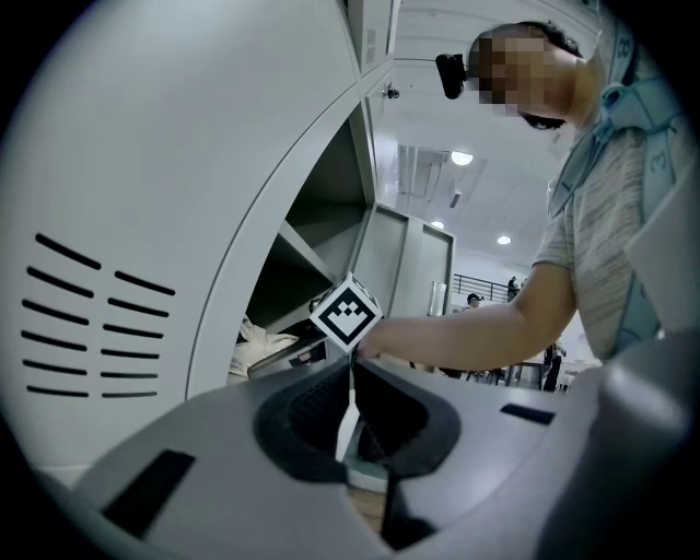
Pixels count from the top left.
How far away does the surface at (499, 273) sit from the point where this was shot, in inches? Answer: 196 in
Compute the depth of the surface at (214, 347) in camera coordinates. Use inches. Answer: 3 in
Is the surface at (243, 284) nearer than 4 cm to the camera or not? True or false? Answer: False
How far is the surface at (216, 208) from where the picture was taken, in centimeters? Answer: 7 cm
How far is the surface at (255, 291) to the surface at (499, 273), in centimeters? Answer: 743 cm
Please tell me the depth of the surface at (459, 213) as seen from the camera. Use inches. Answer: 171 in
